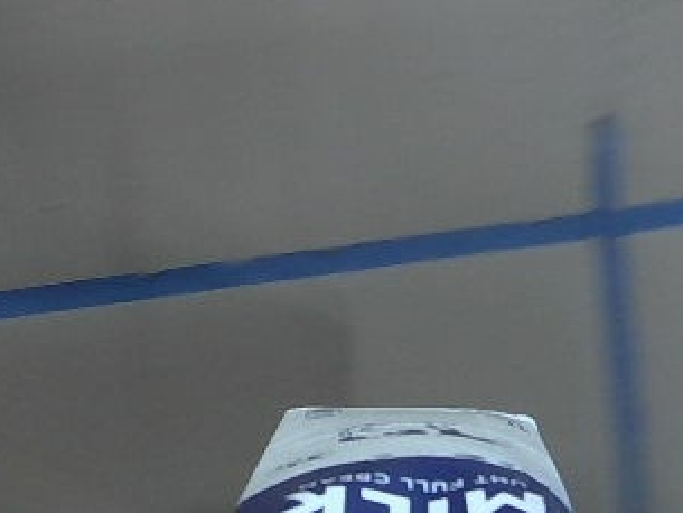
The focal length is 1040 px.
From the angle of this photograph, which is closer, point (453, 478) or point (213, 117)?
point (453, 478)

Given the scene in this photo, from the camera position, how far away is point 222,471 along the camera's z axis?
355mm

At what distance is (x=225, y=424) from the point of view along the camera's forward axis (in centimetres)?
35.4

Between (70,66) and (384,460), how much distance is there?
0.185 meters

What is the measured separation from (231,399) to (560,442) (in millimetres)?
115

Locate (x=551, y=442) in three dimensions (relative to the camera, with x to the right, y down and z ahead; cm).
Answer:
(7.3, 6.4, 36.5)

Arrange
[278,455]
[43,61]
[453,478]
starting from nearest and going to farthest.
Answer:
[453,478], [278,455], [43,61]

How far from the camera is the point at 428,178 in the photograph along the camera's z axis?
0.358m

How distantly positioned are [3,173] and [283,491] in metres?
0.171

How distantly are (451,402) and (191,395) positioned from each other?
0.089 metres

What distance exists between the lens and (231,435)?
35.5cm

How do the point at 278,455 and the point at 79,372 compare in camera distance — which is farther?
the point at 79,372

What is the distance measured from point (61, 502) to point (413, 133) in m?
0.172

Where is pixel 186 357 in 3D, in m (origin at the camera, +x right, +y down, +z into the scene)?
(-0.052, 0.034, 0.352)

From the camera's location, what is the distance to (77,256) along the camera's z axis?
34.8 cm

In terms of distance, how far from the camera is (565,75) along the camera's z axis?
36.1cm

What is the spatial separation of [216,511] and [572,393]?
0.423 feet

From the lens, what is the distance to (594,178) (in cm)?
36.3

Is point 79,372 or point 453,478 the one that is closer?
point 453,478

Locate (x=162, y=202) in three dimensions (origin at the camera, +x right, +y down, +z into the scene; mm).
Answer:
(-60, -18, 351)

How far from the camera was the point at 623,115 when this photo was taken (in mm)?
364

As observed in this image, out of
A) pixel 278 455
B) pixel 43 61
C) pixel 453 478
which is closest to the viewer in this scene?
pixel 453 478

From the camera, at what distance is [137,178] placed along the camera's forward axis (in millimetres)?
350
